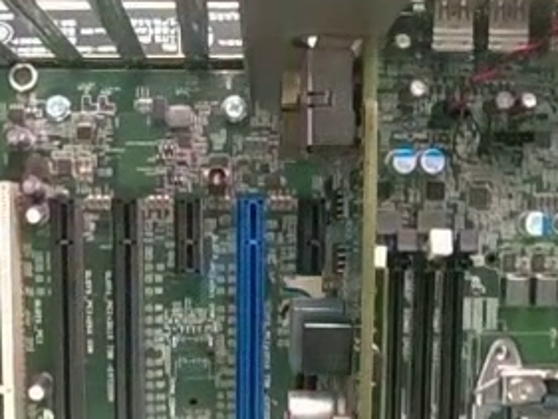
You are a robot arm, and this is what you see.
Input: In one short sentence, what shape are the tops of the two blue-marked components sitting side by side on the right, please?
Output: Their tops are round.
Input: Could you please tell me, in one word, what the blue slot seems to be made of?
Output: Plastic
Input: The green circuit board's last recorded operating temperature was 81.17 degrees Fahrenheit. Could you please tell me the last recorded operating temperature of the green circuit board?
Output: 81.17 degrees Fahrenheit
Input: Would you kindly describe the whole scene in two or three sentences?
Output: This is a close view of the inside of some electronic equipment, showing green circuit board covered in small components. Several black slots and one blue slot run vertically across the lower left and middle, with more dark slots to the right. A thin yellowish board edge runs vertically between the two sides.
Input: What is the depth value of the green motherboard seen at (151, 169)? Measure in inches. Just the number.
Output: 10.3
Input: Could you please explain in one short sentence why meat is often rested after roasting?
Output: Resting helps the meat keep more of its juices when it is cut.
